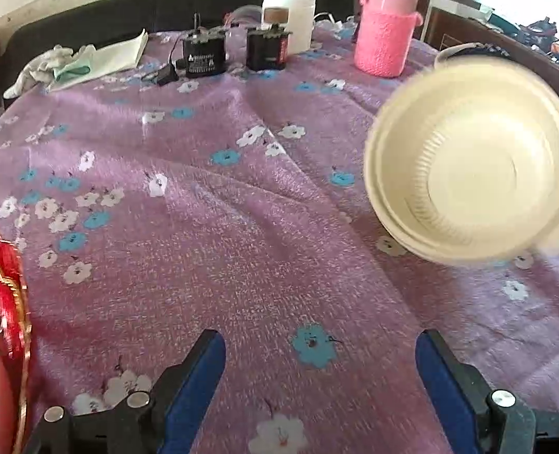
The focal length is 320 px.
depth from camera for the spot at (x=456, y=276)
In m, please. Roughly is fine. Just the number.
0.18
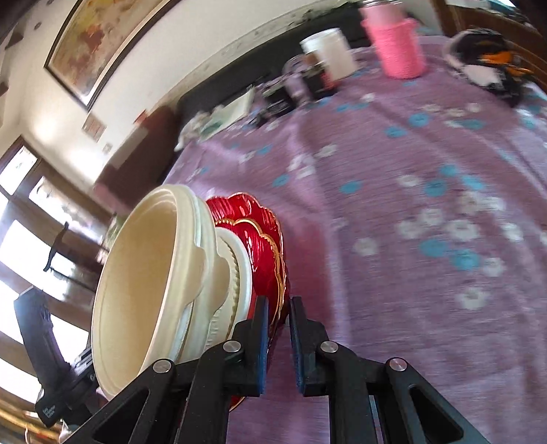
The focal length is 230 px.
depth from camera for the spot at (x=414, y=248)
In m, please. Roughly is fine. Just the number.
0.15
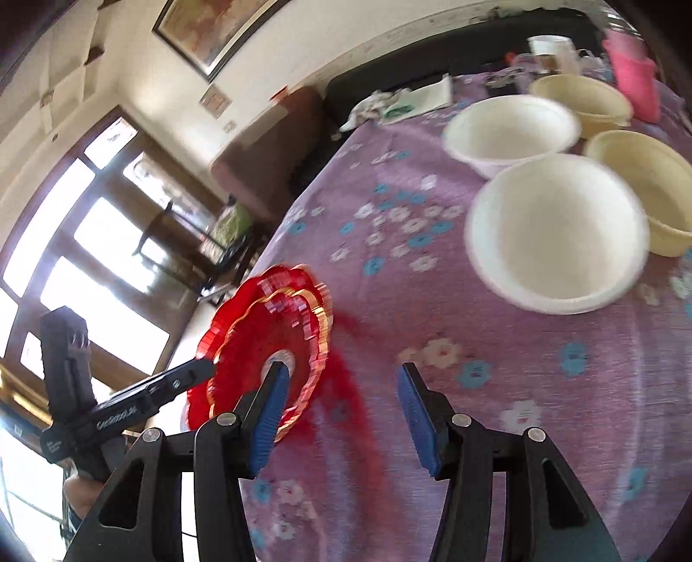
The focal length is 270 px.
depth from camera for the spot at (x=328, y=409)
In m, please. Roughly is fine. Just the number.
0.20
